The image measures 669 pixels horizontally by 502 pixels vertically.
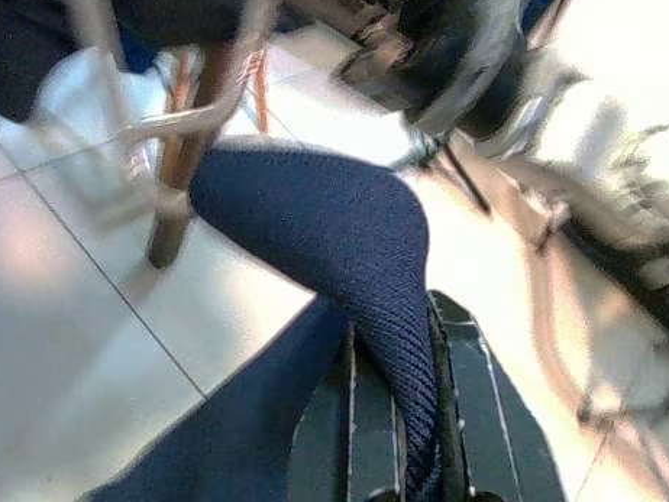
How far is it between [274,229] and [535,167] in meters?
0.175

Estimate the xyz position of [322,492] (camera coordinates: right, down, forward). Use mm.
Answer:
(-1, 27, 66)

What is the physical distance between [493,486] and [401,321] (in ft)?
0.079

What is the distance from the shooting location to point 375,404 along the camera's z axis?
0.074m

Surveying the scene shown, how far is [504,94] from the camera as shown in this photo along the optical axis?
0.229 meters

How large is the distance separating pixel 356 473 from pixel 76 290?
2.875 feet

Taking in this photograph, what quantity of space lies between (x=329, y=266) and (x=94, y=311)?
2.764 feet

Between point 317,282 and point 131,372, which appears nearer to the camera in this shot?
point 317,282

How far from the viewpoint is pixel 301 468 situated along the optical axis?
2.68 inches

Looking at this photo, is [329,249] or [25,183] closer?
[329,249]

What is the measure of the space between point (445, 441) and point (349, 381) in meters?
0.014

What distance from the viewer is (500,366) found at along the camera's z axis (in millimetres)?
78

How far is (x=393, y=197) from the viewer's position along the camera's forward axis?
0.333 feet

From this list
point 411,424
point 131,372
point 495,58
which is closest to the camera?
point 411,424

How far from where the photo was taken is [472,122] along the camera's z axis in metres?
0.238

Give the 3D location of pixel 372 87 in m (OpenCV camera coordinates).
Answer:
(0.015, -0.065, 0.231)

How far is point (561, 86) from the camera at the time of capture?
0.231m

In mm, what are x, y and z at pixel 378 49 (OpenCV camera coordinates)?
(17, -77, 224)

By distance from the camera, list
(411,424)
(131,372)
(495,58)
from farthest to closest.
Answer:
(131,372)
(495,58)
(411,424)

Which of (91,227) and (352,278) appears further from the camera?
(91,227)

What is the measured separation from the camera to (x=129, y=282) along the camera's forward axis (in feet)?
2.903

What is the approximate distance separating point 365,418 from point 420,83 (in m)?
0.175

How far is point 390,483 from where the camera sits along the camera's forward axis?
0.215ft
